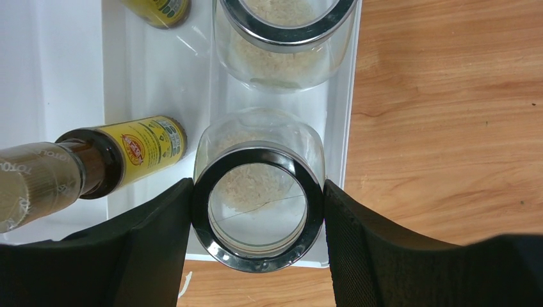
(1) What's the remaining forward stroke to the jar at (255, 144)? In m, please. Use a full sentence.
Solution: The approach-axis offset between the TCP and the jar at (255, 144) is 0.006 meters.
(2) find the forward offset of the bottle at (137, 150) from the fingertips along the approach axis
In m, please. Use a full sentence.
Solution: Measured along the approach axis, the fingertips are short of the bottle at (137, 150) by 0.018 meters.
(3) Horizontal alignment with the bottle at (137, 150) requires moving which way, left or right? Use a full sentence.
Solution: In the photo, the bottle at (137, 150) is found to the left of the gripper.
